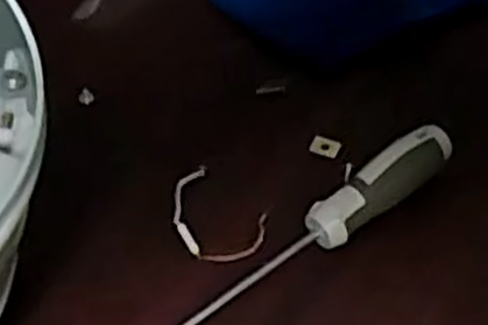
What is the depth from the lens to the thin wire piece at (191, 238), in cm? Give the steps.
Edges: (175, 183), (261, 247)
Real size across the line of sight ≈ 5.3 cm
Apparent size = sqrt((261 - 175)^2 + (247 - 183)^2) = 107 px
Focal length ≈ 850 px
Distance = focal length * real size / apparent size = 850 * 5.3 / 107 = 42.1 cm
